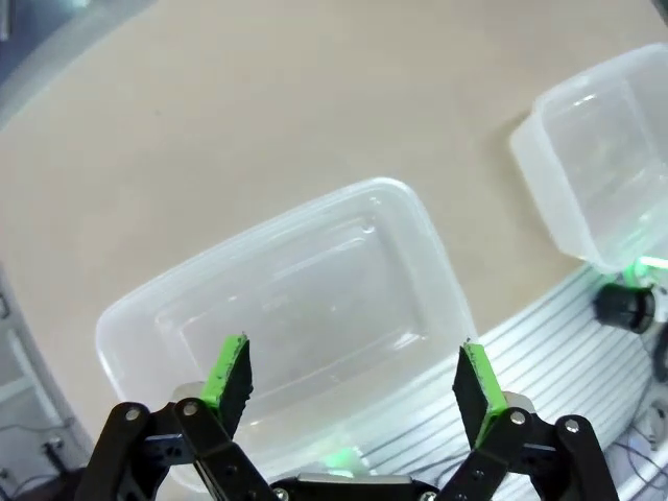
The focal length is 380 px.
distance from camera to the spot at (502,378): 57 centimeters
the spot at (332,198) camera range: 41 centimeters
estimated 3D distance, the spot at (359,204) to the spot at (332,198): 3 centimeters
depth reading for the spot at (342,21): 41 centimeters
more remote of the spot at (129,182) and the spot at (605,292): the spot at (605,292)
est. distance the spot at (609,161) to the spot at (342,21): 41 centimeters
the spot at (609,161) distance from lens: 43 centimeters
